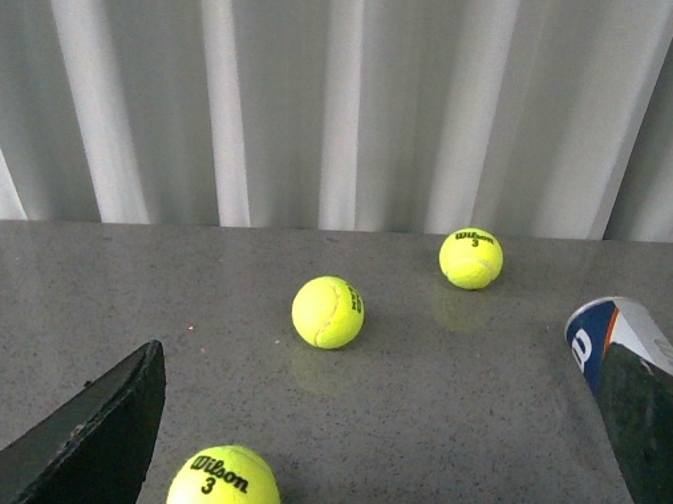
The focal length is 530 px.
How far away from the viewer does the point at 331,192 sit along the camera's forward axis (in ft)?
2.261

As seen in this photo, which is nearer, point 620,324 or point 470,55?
point 620,324

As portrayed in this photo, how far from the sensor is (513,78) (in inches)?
23.78

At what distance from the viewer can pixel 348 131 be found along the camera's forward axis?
0.632m

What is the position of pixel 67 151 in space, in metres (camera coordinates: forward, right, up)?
(0.667, -0.344, 0.128)

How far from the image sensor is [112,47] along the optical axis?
565mm

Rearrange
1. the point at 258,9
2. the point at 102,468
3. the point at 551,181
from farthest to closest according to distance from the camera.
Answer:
the point at 551,181 → the point at 258,9 → the point at 102,468

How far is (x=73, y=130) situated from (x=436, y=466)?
56.1cm

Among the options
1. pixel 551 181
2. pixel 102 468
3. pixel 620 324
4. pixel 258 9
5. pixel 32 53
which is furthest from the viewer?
pixel 551 181

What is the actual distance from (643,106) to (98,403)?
0.694 metres

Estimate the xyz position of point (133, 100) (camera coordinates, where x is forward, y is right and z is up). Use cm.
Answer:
(60.9, -23.6, 17.6)

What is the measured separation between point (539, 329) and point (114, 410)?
1.759ft

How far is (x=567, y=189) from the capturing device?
27.33 inches

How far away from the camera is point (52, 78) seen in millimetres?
612

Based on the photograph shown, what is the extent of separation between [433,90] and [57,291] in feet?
1.571

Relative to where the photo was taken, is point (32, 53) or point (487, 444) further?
point (32, 53)

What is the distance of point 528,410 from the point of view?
454mm

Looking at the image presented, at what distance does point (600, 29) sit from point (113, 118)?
1.837 ft

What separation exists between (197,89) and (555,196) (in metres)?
0.478

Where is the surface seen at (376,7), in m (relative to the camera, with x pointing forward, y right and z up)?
(0.552, 0.041, 0.256)

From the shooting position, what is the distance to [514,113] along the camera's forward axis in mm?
635

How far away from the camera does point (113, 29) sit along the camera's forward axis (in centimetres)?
55.8

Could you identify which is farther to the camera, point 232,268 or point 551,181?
point 551,181
